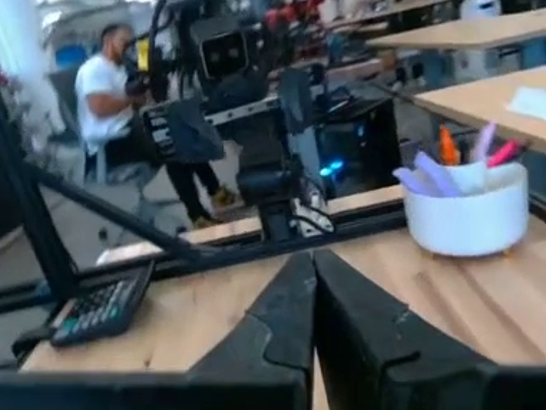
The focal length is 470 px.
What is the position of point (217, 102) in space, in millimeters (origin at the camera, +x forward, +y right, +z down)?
(450, -54, -99)

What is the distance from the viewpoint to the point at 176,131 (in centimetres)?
43.1

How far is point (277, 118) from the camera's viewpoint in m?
0.464

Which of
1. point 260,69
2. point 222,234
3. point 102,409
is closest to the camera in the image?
point 102,409

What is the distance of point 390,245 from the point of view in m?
0.696

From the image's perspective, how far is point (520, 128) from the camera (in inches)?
33.50

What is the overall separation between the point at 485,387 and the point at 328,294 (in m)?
0.048

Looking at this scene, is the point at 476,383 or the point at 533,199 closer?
the point at 476,383

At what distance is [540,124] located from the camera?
2.810 ft

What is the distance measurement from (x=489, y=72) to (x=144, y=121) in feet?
6.910

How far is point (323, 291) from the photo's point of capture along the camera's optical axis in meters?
0.087

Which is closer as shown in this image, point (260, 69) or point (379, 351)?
point (379, 351)

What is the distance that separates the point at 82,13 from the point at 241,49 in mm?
4417

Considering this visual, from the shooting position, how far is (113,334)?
0.642 metres

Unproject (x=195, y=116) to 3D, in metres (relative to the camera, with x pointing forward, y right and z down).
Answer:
(0.427, -0.071, -0.081)

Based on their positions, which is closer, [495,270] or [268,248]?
[495,270]

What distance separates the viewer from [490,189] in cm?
59.0

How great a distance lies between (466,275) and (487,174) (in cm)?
12.9

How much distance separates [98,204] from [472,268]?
0.561m

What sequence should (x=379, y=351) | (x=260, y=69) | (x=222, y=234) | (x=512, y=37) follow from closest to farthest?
(x=379, y=351), (x=260, y=69), (x=222, y=234), (x=512, y=37)

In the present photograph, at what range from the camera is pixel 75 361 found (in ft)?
1.995

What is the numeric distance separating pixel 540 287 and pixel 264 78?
378mm

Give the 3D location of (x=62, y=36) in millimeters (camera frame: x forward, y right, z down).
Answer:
(4147, -1894, -1515)
